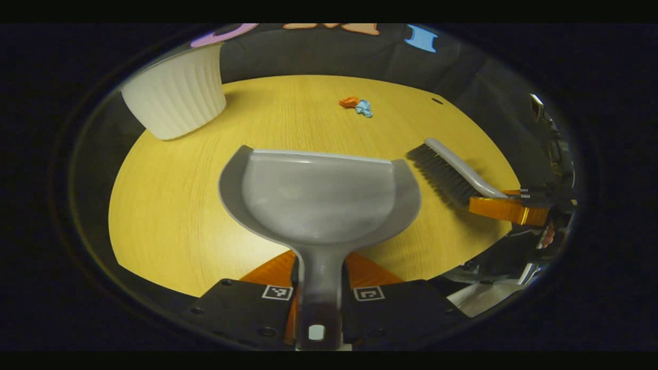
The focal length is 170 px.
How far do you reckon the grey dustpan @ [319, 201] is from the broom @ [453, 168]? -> About 8.2 in.
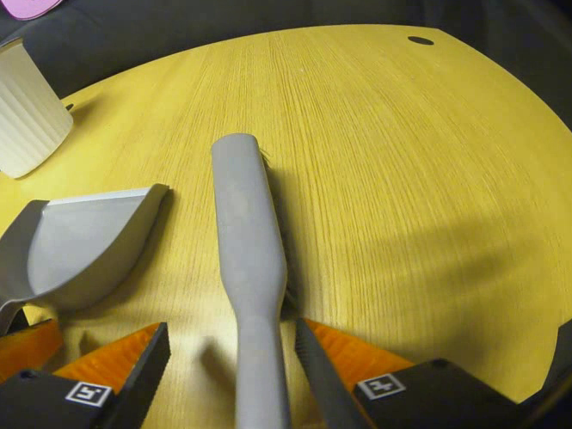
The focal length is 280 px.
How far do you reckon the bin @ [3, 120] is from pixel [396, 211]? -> About 18.6 in.
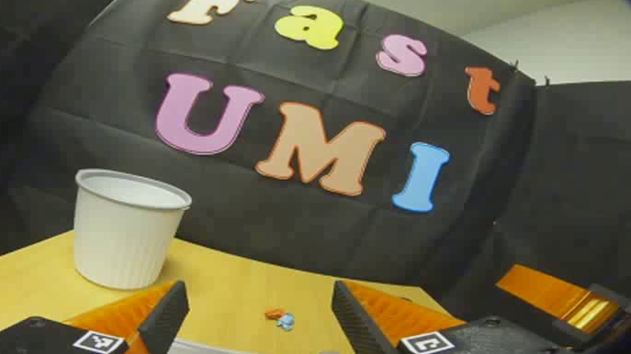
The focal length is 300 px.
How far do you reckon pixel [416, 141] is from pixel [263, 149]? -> About 16.8 in.
